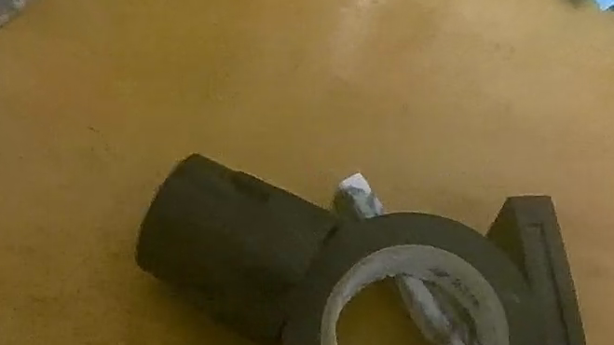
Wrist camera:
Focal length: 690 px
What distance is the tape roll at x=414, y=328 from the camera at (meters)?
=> Roughly 0.215 meters from the viewpoint.
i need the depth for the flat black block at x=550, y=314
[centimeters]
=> 19.0 centimeters.
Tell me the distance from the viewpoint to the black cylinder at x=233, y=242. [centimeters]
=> Close to 18.0 centimeters.
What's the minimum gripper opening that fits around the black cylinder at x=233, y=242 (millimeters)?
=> About 46 millimeters across.
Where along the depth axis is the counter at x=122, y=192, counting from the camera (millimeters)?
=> About 224 millimeters.
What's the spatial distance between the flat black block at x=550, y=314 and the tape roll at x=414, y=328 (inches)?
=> My estimate is 1.8 inches.
